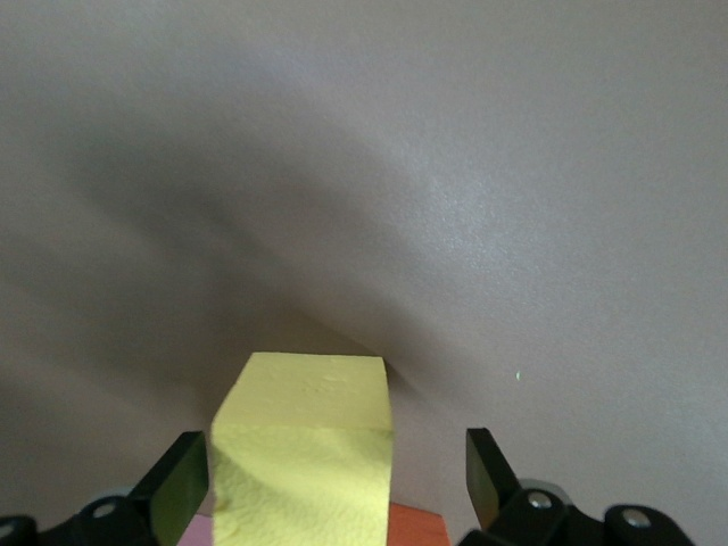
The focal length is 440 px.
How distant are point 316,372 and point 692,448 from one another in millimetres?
183

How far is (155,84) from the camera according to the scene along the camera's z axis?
17.2 centimetres

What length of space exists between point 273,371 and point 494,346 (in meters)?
0.10

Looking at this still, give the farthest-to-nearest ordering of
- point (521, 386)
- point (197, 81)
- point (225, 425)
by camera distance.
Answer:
point (521, 386), point (197, 81), point (225, 425)

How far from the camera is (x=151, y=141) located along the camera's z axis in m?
0.18

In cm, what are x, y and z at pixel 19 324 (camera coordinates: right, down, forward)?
(-15.0, 2.2, 18.9)

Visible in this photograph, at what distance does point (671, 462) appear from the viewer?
209 mm

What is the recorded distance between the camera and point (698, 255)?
7.50 inches

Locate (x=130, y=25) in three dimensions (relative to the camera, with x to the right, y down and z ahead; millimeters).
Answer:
(-91, -96, 168)

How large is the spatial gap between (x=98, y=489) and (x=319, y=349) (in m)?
0.12

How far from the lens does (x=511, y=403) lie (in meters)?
0.20

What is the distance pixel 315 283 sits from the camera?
18.9 centimetres

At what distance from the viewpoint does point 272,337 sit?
0.19m

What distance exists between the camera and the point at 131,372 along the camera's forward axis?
0.19 metres

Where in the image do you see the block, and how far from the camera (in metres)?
[305,449], 0.136 metres

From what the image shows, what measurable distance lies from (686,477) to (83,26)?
1.081 feet

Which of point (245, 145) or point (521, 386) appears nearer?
point (245, 145)

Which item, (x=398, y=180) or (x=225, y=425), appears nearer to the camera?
(x=225, y=425)
